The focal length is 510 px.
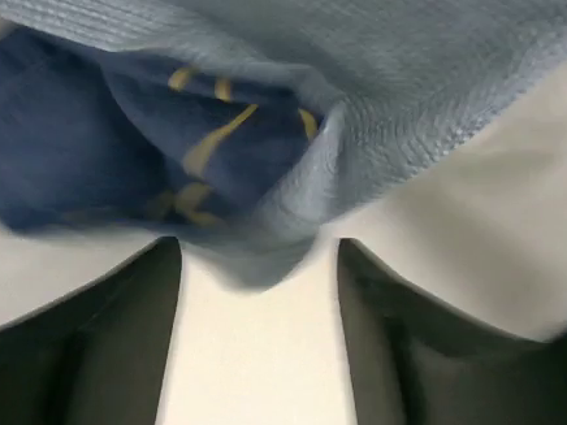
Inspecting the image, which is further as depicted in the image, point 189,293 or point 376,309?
point 189,293

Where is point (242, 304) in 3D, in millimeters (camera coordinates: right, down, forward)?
(-24, 53, 293)

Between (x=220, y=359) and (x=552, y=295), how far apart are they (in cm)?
23.7

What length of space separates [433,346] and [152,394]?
76mm

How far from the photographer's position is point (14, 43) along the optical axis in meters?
0.201

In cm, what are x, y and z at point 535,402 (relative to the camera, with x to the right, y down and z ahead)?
(2.1, 1.6, 4.2)

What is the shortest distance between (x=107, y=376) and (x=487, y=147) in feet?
0.918

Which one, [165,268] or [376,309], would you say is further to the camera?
[165,268]

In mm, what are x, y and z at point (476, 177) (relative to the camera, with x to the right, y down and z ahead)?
(120, -22, 317)

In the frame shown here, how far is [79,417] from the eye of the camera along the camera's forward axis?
78mm

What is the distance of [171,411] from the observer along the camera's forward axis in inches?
11.77

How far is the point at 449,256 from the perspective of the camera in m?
0.328

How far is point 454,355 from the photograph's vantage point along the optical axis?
0.213 ft

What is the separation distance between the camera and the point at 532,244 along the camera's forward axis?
13.59 inches

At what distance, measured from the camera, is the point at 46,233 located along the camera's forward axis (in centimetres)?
24.6

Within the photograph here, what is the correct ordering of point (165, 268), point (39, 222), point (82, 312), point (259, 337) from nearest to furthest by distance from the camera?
point (82, 312) → point (165, 268) → point (39, 222) → point (259, 337)

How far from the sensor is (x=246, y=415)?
314 mm

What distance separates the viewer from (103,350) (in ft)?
0.291

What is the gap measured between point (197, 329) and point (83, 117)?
13.9 cm

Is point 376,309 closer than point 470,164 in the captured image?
Yes

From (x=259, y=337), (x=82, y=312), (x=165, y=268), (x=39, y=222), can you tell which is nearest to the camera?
(x=82, y=312)

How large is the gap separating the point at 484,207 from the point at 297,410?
175 millimetres
